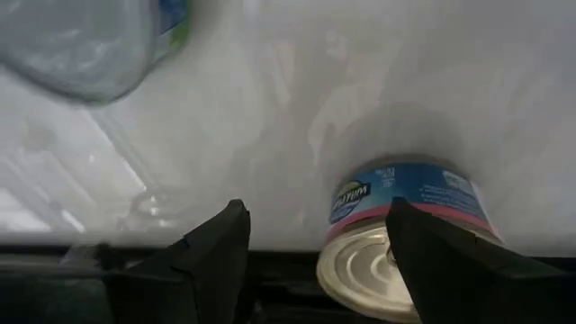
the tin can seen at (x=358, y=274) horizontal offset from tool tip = 28 mm right
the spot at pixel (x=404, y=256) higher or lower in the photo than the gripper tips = lower
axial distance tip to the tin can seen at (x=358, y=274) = 35 mm
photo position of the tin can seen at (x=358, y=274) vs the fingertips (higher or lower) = lower
